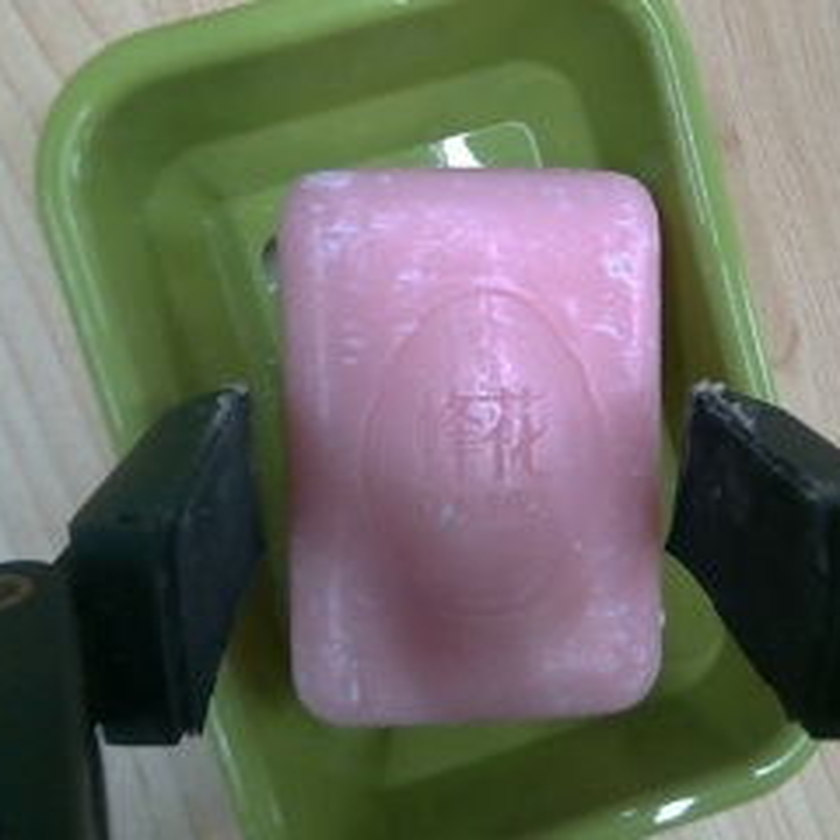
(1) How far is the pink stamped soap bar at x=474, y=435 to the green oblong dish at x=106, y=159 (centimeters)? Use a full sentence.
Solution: The actual distance between the pink stamped soap bar at x=474, y=435 and the green oblong dish at x=106, y=159 is close to 6.3 centimeters.
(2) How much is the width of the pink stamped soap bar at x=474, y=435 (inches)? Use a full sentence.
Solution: The breadth of the pink stamped soap bar at x=474, y=435 is about 1.6 inches.
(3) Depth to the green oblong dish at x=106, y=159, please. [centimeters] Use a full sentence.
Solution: The green oblong dish at x=106, y=159 lies at roughly 10.1 centimeters from the camera.
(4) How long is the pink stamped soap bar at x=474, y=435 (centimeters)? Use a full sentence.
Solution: The overall length of the pink stamped soap bar at x=474, y=435 works out to 6.1 centimeters.
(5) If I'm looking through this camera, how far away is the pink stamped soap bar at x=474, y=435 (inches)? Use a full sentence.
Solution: Seen from the camera, the pink stamped soap bar at x=474, y=435 lies at a depth of 3.2 inches.
